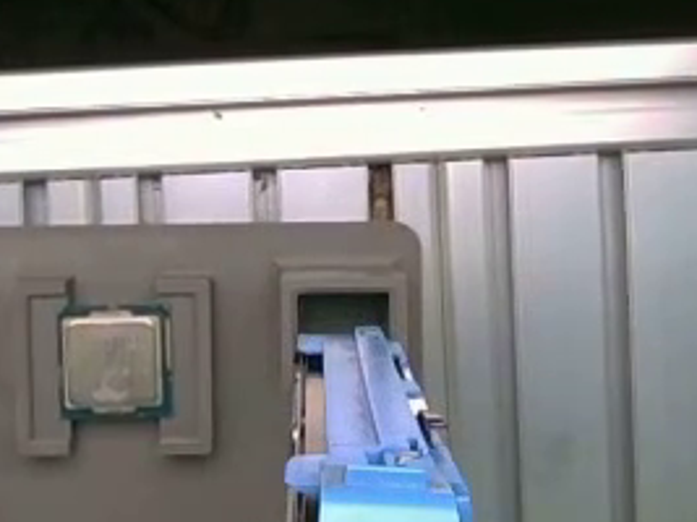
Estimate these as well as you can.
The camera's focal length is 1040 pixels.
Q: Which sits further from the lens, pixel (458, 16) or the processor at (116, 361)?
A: pixel (458, 16)
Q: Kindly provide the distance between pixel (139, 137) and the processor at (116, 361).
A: 3.0 inches
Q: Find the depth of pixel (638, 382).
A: 14.5 inches
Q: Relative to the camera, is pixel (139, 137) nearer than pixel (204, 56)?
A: yes
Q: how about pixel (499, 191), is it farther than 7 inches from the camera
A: yes
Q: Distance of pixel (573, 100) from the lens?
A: 14.1 inches
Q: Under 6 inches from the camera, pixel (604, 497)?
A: no
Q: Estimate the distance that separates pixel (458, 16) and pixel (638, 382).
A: 34.6 inches
